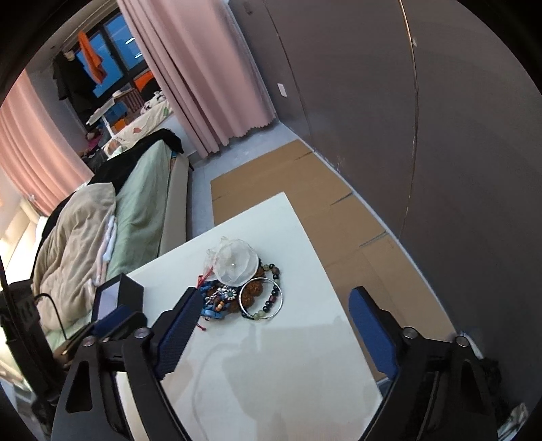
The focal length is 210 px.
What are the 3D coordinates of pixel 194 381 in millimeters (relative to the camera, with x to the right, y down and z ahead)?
(-104, 194, 208)

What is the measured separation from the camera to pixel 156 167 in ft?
2.988

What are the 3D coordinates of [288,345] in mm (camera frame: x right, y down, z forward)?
(16, 124, 207)

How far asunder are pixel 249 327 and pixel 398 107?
0.540 metres

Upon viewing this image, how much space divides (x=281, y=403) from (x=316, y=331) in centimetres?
9.2

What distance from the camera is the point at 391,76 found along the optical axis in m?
0.317

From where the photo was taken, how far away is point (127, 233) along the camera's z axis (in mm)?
542

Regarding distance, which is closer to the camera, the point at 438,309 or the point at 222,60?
the point at 438,309

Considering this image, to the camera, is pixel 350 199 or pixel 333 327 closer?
pixel 333 327

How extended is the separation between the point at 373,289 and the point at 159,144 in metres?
1.338

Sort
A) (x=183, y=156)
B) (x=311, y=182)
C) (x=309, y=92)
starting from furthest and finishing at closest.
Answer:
(x=183, y=156), (x=311, y=182), (x=309, y=92)

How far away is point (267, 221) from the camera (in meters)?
0.325

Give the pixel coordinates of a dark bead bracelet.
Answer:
(271, 288)

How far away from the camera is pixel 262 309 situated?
24.3 cm

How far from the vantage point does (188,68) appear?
1030mm

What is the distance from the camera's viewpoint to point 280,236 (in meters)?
0.299

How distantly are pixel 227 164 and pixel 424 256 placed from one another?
4.470ft

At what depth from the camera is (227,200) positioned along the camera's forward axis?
117.6 cm
